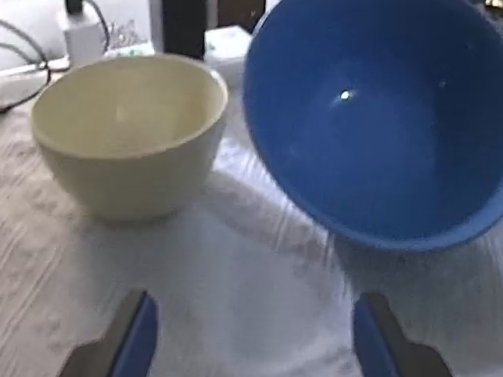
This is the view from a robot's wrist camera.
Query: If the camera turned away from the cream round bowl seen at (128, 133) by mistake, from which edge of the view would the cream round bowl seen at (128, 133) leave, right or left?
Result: left
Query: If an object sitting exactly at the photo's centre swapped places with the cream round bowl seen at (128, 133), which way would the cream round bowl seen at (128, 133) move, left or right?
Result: right
